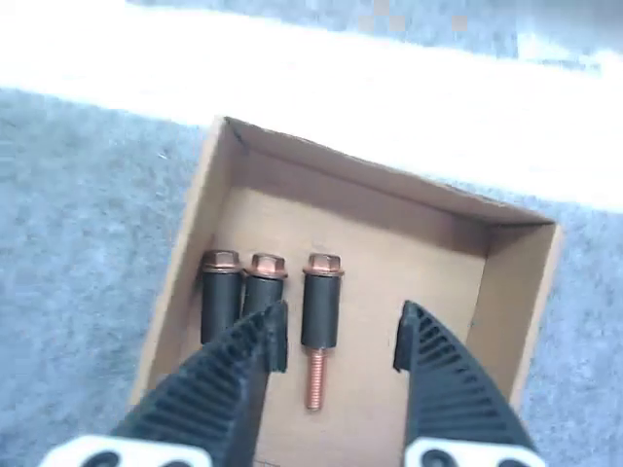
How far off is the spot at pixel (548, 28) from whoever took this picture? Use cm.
23.4
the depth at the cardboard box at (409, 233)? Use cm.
22.7
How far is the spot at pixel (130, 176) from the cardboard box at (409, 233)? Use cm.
14.1
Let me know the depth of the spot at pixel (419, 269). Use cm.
22.9
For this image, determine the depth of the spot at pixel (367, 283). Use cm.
22.6
